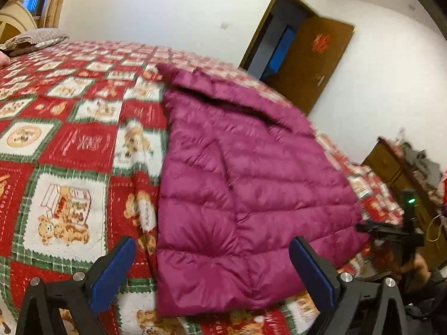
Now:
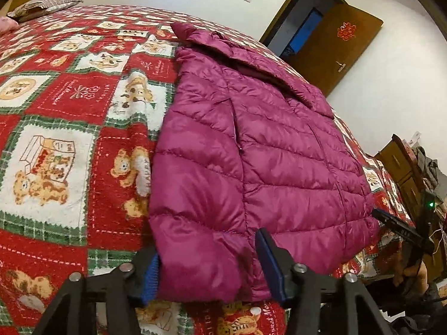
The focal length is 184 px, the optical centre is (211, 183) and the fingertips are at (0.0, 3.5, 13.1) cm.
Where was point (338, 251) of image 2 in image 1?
[328, 259]
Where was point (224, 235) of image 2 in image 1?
[221, 259]
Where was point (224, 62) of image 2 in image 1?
[208, 101]
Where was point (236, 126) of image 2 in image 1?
[223, 164]
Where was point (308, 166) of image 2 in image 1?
[291, 190]
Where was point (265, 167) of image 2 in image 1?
[252, 197]
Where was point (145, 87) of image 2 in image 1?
[142, 137]
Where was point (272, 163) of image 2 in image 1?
[258, 192]
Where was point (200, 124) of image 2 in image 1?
[193, 168]
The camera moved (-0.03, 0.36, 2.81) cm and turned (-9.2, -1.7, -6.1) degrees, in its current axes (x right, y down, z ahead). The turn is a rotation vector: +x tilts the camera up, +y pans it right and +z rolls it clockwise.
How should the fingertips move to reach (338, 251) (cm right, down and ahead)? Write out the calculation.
Same point in image 1: (328, 259)
Lens distortion: too large to triangulate
Depth ~ 14.8 cm
Right of the camera ~ 13.1 cm
Down from the camera ~ 7.0 cm
From the fingertips = (right, down, depth) - fingertips = (13.1, 7.0, 14.8) - (0.0, 3.5, 13.1) = (13.1, 3.5, 1.7) cm
Between the fingers? no
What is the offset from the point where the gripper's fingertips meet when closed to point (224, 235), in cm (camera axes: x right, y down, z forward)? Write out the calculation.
Same point in image 1: (221, 259)
Lens distortion: small
Corrected for the turn = (221, 259) rotated by (9.2, 1.7, 6.1) degrees = (220, 227)
Shift in y = 227 - 235 = -8 px, too small to triangulate
Depth ~ 11.1 cm
Right of the camera = (x - centre x) * depth / focal length = (224 - 211) * 11.1 / 184 = 0.8 cm
Down from the camera = (y - centre y) * depth / focal length = (235 - 183) * 11.1 / 184 = 3.1 cm
From the fingertips = (right, down, depth) - fingertips = (0.8, 3.1, 11.1) - (0.0, 3.5, 13.1) = (0.8, -0.4, -2.0) cm
Between the fingers? yes
